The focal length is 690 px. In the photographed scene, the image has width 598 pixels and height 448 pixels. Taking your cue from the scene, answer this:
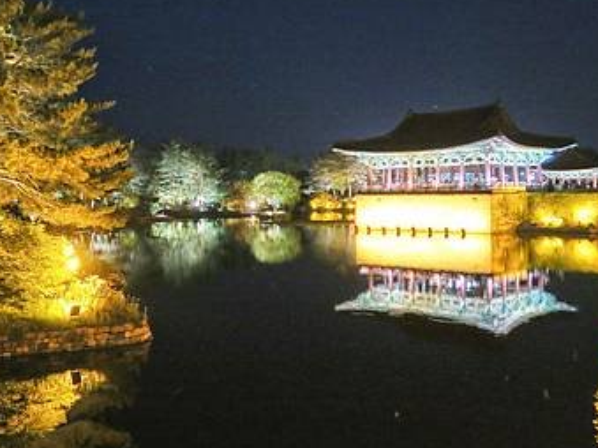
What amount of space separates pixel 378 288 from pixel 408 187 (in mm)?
23334

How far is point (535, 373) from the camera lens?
39.7 feet

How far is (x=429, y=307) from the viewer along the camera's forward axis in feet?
59.8

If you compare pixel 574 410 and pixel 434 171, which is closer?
pixel 574 410

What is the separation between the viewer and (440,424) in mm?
9455

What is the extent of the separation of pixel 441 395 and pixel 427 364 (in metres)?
1.94

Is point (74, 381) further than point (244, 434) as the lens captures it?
Yes

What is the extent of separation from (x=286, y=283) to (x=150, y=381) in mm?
11489

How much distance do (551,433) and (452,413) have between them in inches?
51.6

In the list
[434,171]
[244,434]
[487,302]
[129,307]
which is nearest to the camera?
[244,434]

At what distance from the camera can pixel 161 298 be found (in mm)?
18908

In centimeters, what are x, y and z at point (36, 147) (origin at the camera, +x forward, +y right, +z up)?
(1441, -567, 165)

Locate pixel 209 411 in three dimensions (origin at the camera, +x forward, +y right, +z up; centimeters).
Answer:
(976, -128, -263)

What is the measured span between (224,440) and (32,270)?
6090 millimetres

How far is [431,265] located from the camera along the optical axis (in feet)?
86.5

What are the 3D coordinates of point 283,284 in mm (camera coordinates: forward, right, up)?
(21913, -526, -1910)

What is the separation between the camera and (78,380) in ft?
35.3

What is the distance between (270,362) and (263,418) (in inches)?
122

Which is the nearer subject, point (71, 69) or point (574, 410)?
point (574, 410)

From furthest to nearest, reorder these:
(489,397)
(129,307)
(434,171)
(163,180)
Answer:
1. (163,180)
2. (434,171)
3. (129,307)
4. (489,397)

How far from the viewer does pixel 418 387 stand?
1119cm

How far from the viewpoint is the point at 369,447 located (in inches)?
338

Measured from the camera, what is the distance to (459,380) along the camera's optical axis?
11.6 meters
